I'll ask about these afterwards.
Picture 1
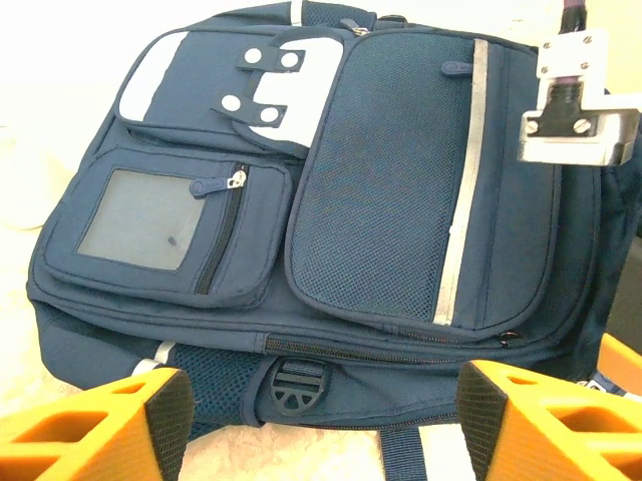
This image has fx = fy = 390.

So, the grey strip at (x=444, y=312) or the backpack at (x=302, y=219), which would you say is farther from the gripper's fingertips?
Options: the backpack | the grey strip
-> the backpack
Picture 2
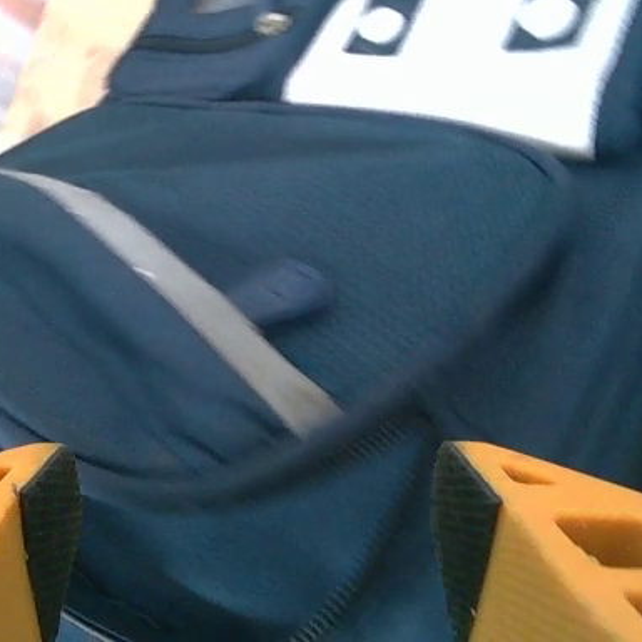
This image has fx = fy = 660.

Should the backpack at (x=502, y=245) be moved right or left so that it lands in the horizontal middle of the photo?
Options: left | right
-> left
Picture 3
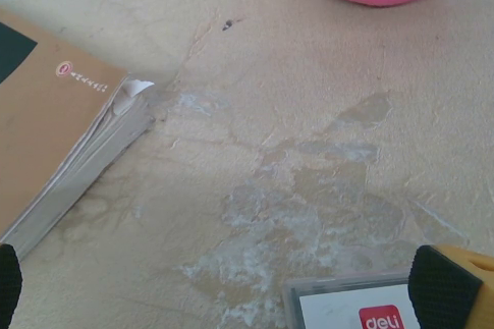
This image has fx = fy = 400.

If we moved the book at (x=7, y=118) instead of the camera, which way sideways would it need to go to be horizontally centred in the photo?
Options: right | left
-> right
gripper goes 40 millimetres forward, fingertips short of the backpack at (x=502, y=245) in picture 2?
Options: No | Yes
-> Yes
